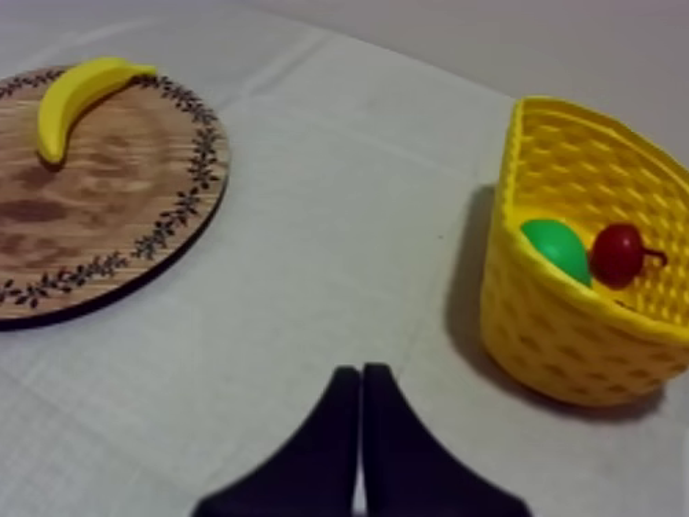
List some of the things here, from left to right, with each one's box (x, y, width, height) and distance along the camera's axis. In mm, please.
yellow banana: [37, 56, 118, 108]; 393 mm
green ball: [521, 219, 70, 68]; 351 mm
red cherry: [590, 224, 77, 65]; 401 mm

